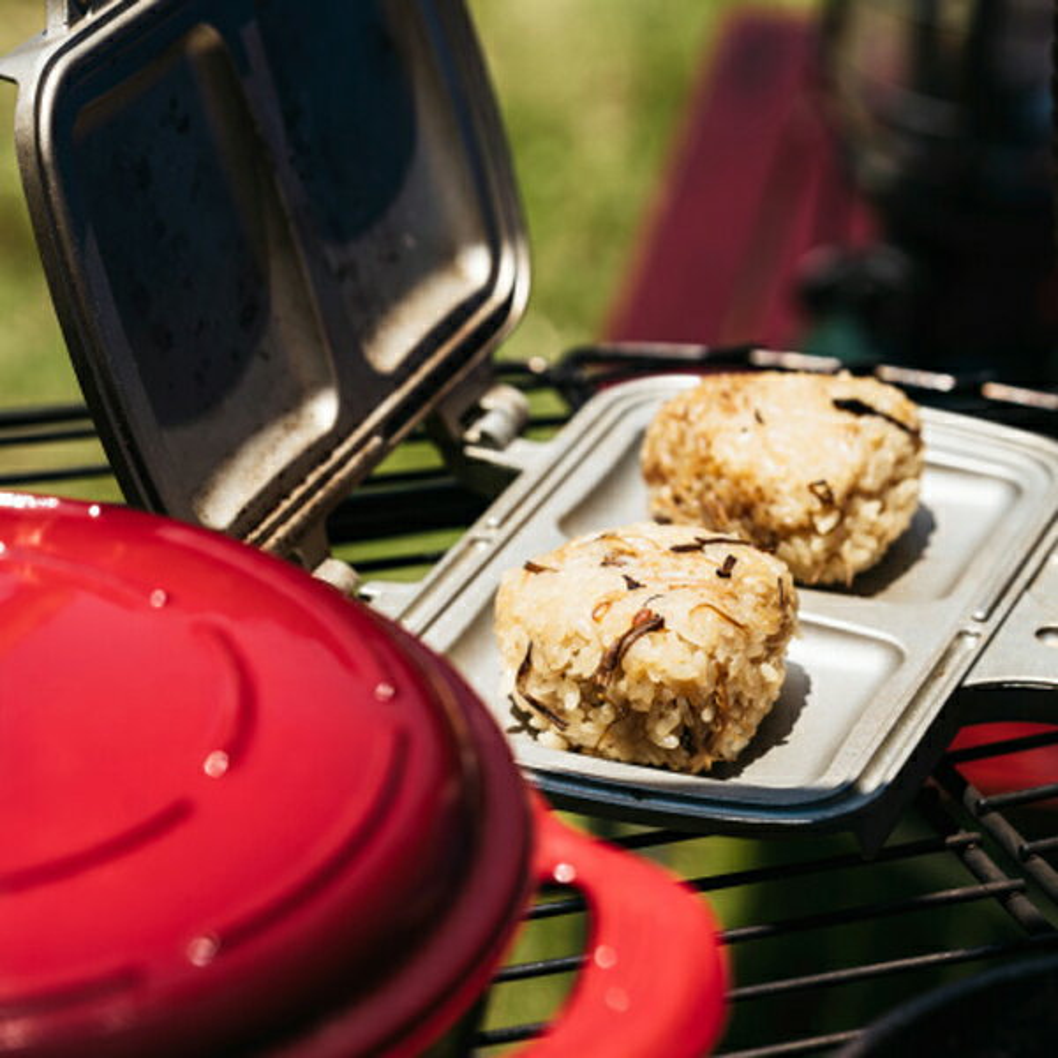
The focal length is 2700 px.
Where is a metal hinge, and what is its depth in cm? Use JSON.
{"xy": [485, 434], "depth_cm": 72.4}
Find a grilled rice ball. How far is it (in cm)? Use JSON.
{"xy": [648, 642], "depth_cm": 59.8}
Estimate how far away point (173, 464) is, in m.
0.623
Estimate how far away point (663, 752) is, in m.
0.601
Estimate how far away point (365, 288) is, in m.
0.707
